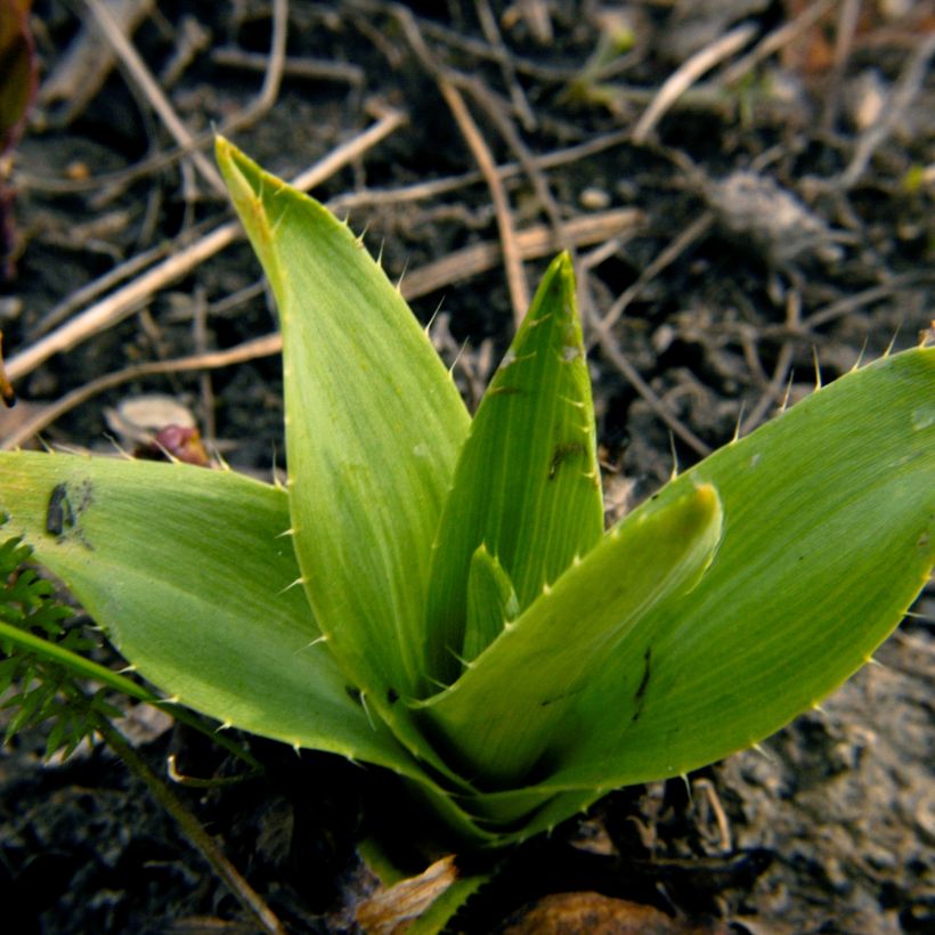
In the real world, how wide is the dry grass blade at (690,78), in cm? Tell me briefly.
=> About 0.5 cm across.
Planning a pinch grasp: is the spiky green leaf at (354,431) narrower than the 4.9 cm finger gap? (yes/no)
=> yes
Any idea how wide the thin brown stick at (480,159) is, in cm? Tell me briefly.
=> 0.3 cm wide.
Which lies at the greater depth: the dark spot on leaf at (643,683) or the dry grass blade at (690,78)? Tell me briefly.
=> The dry grass blade is deeper.
Which is the closer of the two, the spiky green leaf at (354,431) or the thin brown stick at (480,159)? Tell me briefly.
=> I'd say the spiky green leaf.
